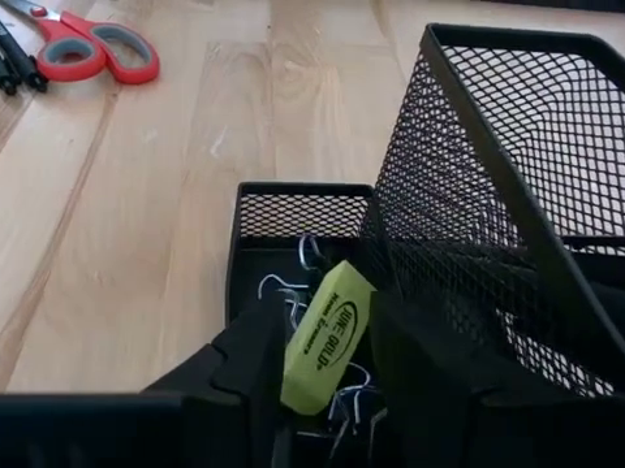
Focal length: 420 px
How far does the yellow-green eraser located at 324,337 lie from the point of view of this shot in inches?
5.4 in

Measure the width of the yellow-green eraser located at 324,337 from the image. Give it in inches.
0.8 in

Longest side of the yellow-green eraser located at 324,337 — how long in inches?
2.0 in

